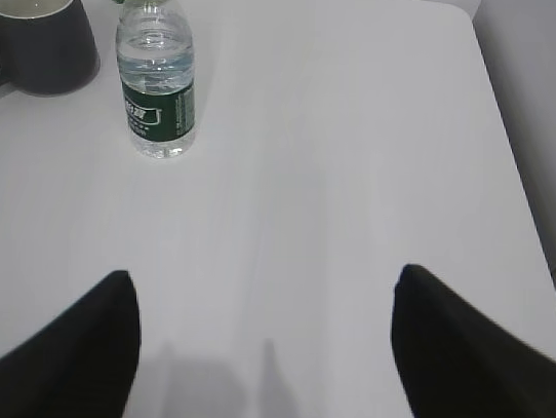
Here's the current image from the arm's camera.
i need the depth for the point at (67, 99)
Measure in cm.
51.8 centimeters.
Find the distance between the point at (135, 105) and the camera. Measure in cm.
43.0 centimeters.
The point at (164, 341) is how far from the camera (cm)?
36.7 centimeters.
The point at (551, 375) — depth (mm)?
75 millimeters.
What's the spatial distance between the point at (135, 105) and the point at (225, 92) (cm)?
13.3 centimeters.
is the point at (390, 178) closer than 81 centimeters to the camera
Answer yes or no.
Yes.
